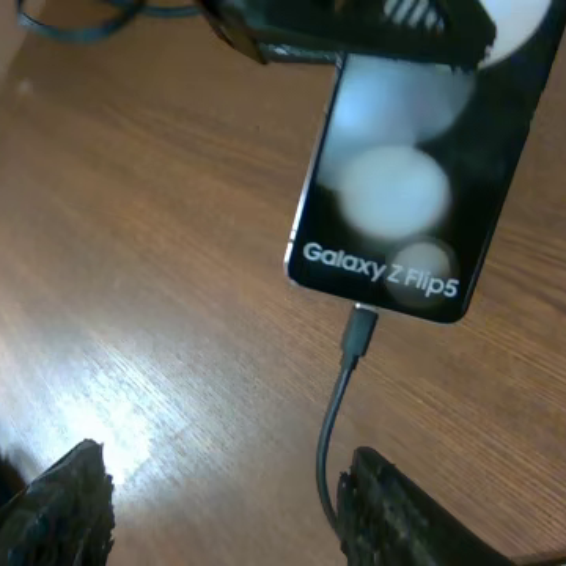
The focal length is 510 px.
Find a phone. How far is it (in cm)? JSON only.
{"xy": [428, 123], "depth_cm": 18.8}
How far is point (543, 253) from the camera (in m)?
0.256
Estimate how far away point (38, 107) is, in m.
0.646
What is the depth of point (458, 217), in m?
0.191
